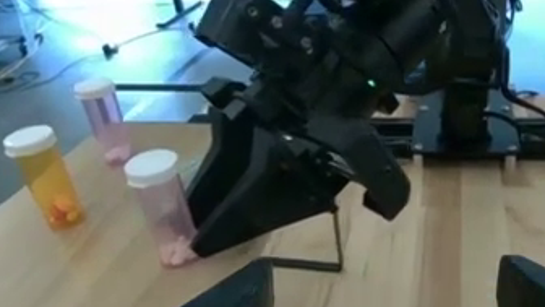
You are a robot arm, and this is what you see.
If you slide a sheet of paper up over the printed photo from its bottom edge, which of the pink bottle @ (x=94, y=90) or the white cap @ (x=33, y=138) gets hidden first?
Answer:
the white cap
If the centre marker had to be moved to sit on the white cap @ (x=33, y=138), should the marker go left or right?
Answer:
left
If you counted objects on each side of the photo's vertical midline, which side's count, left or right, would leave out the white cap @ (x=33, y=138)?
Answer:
right
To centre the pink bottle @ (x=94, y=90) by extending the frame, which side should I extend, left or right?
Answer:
left
